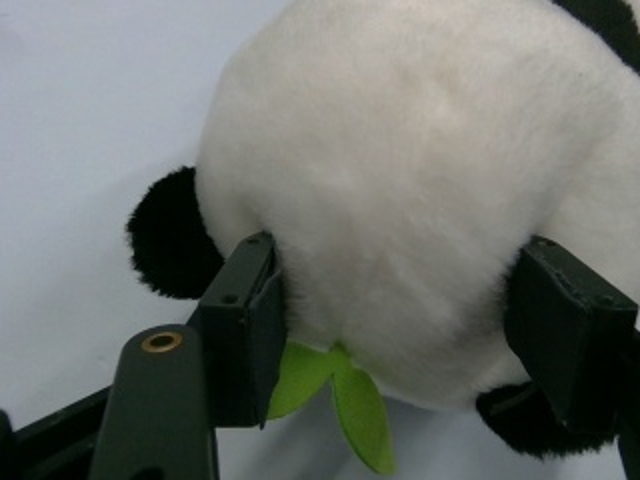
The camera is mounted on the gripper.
[INFO] the white fur at <415, 151> camera range: 8.3 cm
[INFO] depth of the spot at pixel <3, 173>: 18.8 cm
[INFO] camera range to the spot at pixel <585, 153>: 8.4 cm
[INFO] the white fur at <415, 151>–the spot at pixel <293, 315> distance: 4.4 cm
